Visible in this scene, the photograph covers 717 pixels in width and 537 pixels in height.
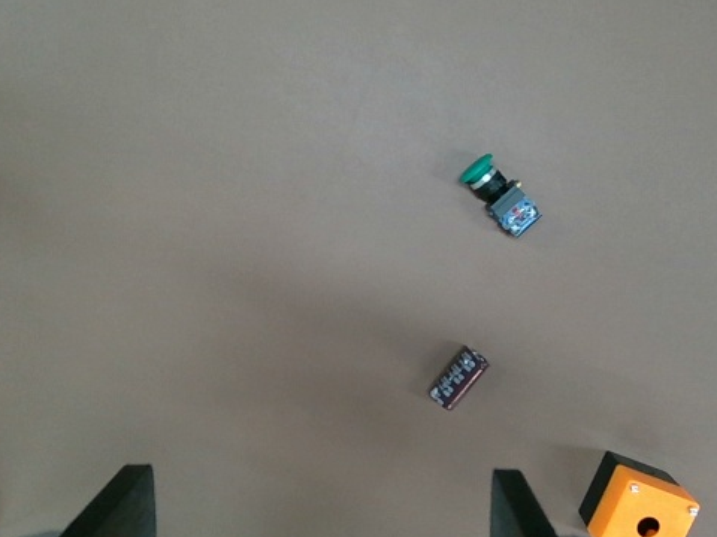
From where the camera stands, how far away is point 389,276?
589mm

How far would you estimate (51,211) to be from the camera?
1.985ft

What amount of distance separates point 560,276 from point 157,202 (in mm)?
417

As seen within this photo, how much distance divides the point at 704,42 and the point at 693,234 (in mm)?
183

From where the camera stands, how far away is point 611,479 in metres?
0.56

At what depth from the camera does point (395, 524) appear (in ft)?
2.04

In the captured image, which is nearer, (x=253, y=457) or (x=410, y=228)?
(x=410, y=228)

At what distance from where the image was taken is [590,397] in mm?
590

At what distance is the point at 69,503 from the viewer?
647mm

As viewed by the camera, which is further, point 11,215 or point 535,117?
point 11,215

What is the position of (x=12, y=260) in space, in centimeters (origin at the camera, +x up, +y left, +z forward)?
(0.9, 36.7, 61.5)

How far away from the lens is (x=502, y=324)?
58.7 cm

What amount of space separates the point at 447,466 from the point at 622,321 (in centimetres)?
23.5

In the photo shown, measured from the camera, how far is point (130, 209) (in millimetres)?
599

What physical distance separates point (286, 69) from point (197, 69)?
88mm

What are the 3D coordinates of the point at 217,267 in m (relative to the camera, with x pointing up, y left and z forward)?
(0.001, 0.146, 0.600)

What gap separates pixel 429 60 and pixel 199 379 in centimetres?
40.4

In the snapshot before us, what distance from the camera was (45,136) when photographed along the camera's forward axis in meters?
0.59

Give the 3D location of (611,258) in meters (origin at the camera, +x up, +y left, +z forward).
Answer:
(0.010, -0.253, 0.571)

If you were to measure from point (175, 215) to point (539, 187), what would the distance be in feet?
1.21

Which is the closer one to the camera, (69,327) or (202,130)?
(202,130)
